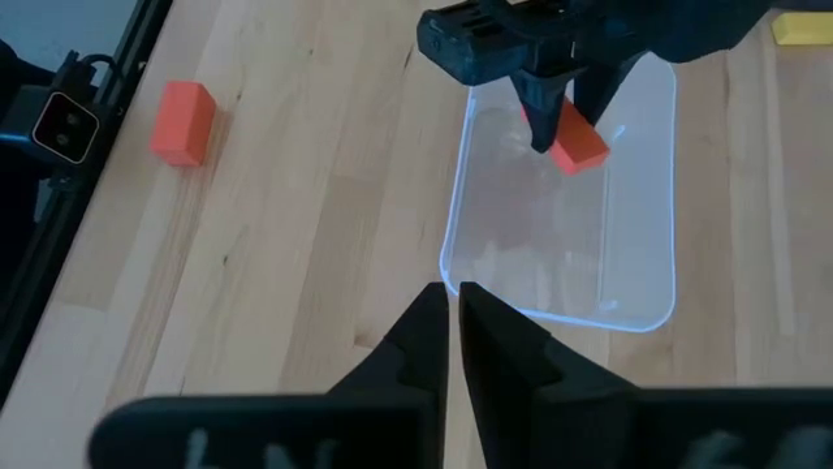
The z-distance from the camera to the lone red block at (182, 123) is 33.2 cm.
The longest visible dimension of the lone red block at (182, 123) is 7.1 cm.
